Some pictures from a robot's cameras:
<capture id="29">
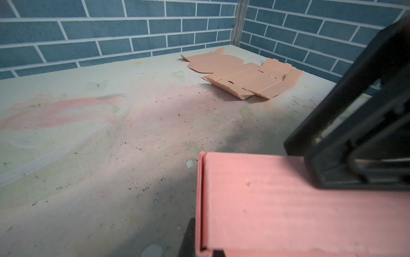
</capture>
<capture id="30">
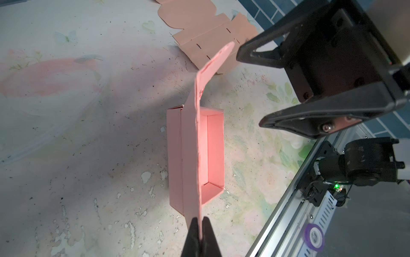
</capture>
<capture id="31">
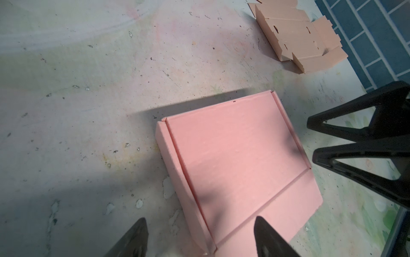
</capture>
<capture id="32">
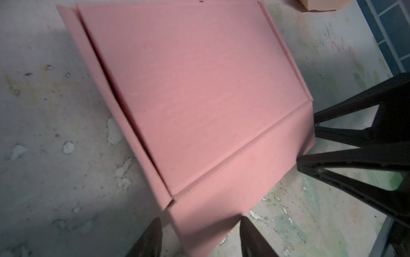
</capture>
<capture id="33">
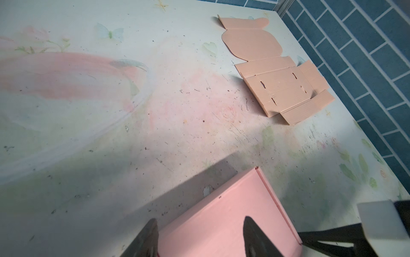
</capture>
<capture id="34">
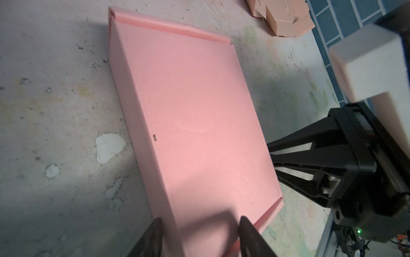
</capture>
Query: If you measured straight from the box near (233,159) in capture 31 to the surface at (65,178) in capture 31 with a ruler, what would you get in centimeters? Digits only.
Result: 14.3
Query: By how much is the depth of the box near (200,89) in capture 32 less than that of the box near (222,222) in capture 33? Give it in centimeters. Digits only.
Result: 6.4
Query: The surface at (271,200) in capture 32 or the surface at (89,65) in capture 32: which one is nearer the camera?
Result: surface at (89,65) in capture 32
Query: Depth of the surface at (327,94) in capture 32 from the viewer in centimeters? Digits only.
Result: 22.7
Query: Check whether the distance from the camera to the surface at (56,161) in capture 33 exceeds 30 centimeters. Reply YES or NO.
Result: NO.
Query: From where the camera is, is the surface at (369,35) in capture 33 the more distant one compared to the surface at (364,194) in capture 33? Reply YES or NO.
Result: YES.
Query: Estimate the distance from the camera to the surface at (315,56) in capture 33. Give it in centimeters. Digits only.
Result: 53.3
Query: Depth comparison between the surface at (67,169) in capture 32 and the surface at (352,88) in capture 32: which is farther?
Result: surface at (352,88) in capture 32
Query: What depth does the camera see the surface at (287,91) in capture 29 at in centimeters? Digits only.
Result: 37.6
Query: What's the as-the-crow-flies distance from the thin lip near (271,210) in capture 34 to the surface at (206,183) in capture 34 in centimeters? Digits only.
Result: 6.9
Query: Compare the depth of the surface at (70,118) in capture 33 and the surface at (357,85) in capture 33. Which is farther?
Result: surface at (357,85) in capture 33
